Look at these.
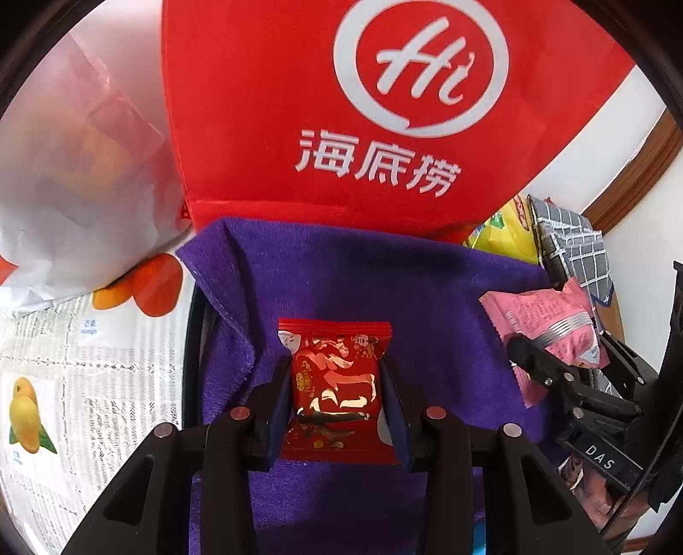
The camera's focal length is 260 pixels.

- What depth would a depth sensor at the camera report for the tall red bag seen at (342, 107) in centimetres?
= 9.7
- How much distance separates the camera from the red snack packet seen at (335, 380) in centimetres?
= 9.9
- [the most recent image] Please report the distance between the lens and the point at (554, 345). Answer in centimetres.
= 11.1
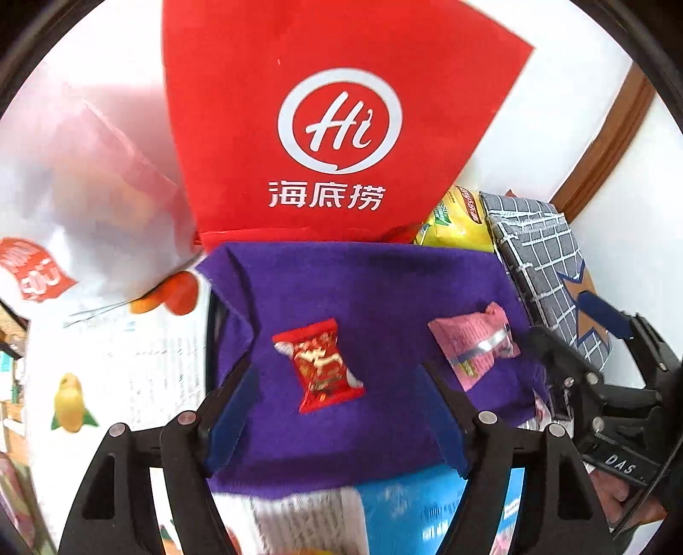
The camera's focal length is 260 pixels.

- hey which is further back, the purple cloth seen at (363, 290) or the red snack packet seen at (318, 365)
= purple cloth
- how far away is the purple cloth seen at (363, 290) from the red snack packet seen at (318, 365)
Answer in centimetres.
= 9.8
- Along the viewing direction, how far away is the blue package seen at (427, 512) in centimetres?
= 12.3
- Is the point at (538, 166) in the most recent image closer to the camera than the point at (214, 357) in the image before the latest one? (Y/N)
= N
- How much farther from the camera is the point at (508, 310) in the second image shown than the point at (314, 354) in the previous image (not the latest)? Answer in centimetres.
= 16.0
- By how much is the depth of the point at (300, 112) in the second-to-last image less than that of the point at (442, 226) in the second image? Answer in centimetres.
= 19.1
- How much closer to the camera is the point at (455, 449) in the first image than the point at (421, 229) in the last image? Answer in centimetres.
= 22.8
